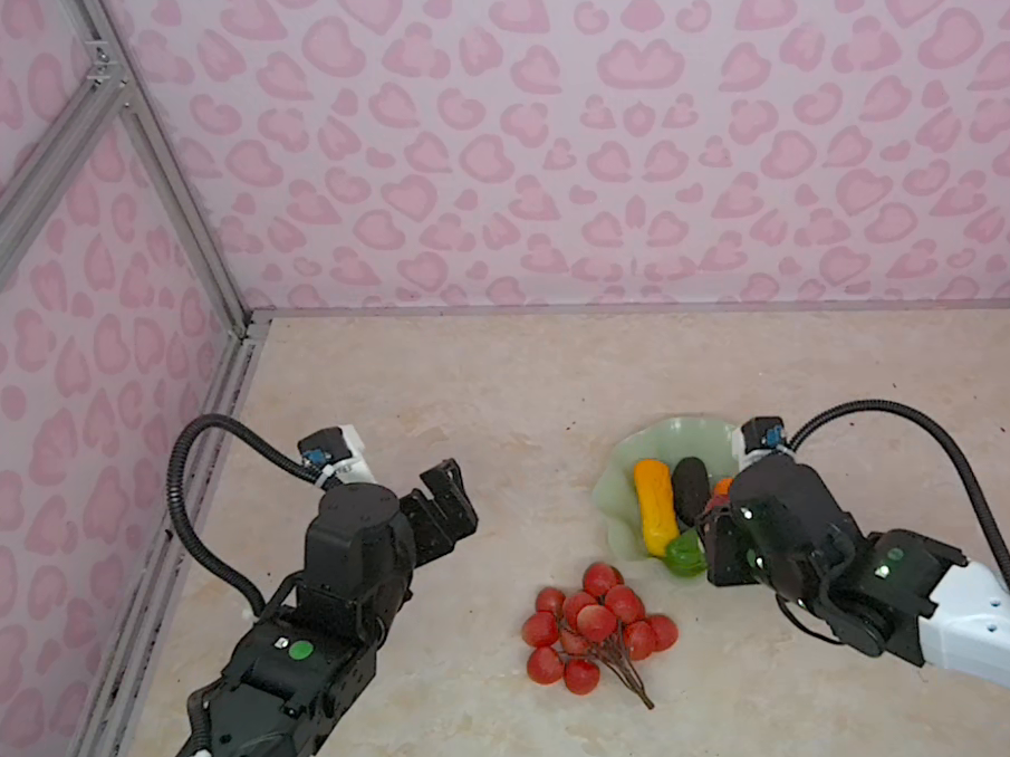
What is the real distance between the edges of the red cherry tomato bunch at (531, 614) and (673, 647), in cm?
15.5
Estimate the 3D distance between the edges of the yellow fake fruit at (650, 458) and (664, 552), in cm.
11.5
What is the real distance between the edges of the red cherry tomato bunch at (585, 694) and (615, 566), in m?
0.134
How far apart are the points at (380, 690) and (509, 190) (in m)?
0.635
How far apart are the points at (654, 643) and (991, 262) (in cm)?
76.6
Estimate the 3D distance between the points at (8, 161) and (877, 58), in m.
0.932
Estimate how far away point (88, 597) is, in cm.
93.2
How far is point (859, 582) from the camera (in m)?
0.580
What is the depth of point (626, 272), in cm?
122.1
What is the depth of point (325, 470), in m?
0.659
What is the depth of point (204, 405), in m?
1.192
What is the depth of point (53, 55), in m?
0.879
